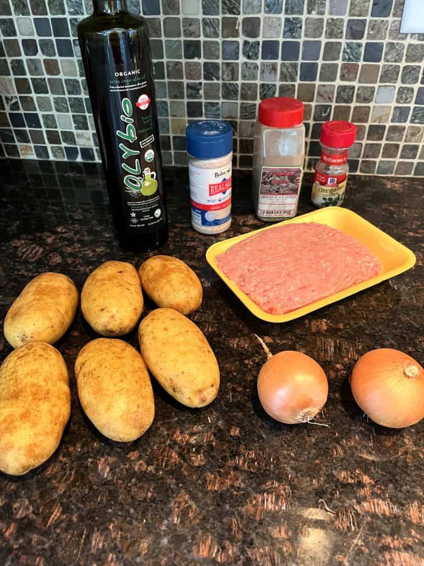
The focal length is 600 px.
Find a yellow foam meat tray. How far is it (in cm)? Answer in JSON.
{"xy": [344, 223], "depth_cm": 84.0}
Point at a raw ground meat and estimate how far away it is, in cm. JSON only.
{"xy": [297, 265], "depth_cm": 74.0}
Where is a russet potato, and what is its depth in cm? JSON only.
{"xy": [114, 389], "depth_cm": 57.8}
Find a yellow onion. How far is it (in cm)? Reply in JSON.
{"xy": [292, 387], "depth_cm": 58.6}
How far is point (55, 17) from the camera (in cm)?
85.2
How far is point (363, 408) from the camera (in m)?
0.599
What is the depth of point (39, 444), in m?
0.553
